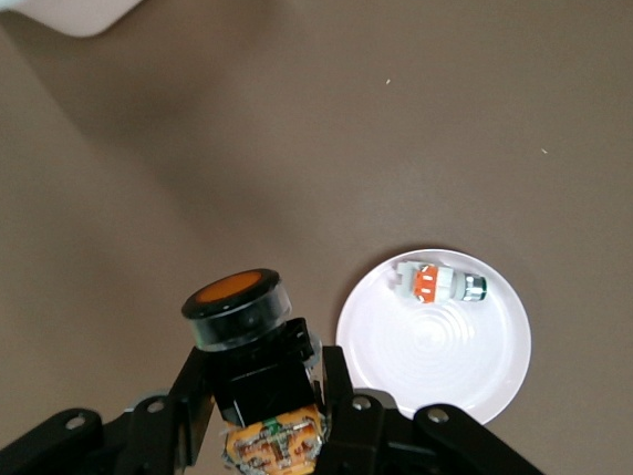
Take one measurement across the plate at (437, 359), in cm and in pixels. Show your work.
Actual size ≈ 18.4 cm
Edge pixels: (338, 325), (531, 342)
Size in pixels = sqrt((531 - 338)^2 + (342 - 325)^2) = 194 px
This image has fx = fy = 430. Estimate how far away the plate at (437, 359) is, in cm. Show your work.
Distance from the camera = focal length * actual size / size in pixels = 430 * 18.4 / 194 = 40.8 cm
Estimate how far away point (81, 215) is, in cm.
44.9
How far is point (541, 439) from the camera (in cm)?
42.4
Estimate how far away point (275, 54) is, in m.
0.43
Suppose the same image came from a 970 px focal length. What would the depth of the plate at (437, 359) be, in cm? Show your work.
Distance from the camera = focal length * actual size / size in pixels = 970 * 18.4 / 194 = 92.0 cm
